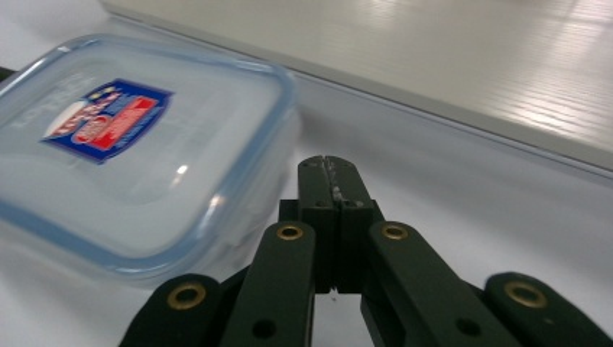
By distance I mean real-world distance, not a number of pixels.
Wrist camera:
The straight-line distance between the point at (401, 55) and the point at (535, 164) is 4 in.
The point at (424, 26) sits 8 in from the camera.
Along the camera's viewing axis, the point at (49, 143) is 4 in out.
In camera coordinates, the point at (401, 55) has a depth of 7 in.
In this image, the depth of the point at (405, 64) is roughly 7 in.
